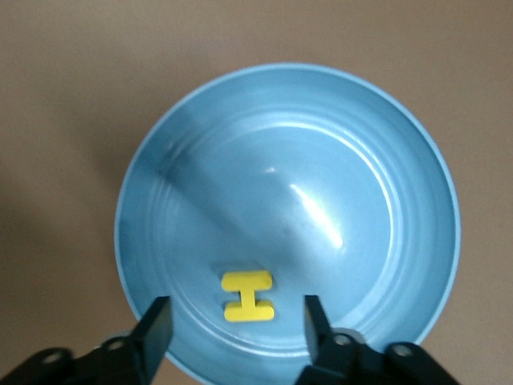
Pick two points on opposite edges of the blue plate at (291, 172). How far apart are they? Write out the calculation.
True span ≈ 19.5 cm
Edge pixels: (120, 273), (447, 168)
Apparent span = √((447 − 120)² + (273 − 168)²) = 343 px
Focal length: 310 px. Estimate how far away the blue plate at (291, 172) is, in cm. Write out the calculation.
Depth = focal length × true span / apparent span = 310 × 19.5 / 343 = 17.6 cm
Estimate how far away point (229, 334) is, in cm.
19.6
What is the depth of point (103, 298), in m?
0.204
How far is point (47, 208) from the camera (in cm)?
19.9
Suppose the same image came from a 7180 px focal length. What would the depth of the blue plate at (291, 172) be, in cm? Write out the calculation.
Depth = focal length × true span / apparent span = 7180 × 19.5 / 343 = 408.2 cm
